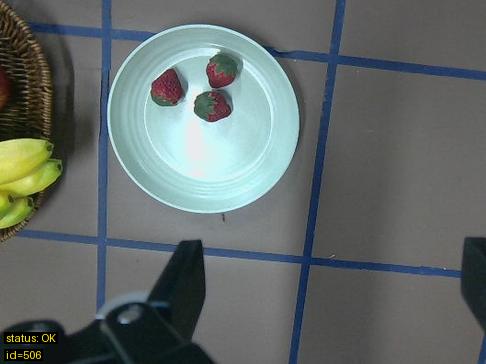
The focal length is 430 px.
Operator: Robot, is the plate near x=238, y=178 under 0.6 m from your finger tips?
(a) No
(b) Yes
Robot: b
